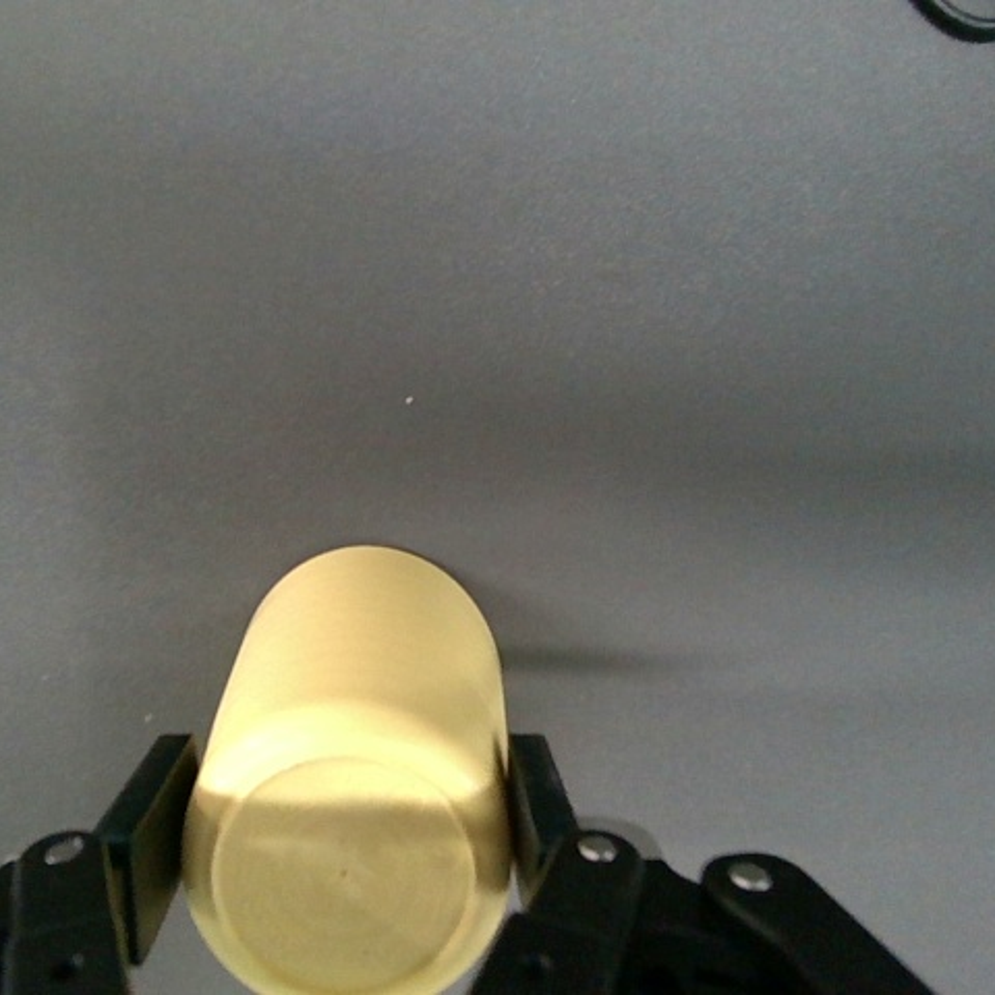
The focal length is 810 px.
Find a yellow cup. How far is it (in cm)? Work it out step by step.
Position in the image: (347, 834)
Opposite edges: (202, 771), (504, 771)
Apparent size = 504 - 202 = 302 px
Physical size ≈ 5.2 cm
Depth = focal length · physical size / apparent size = 810 · 5.2 / 302 = 13.9 cm
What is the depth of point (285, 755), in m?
0.129
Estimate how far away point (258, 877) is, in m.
0.130
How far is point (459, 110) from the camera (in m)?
0.196
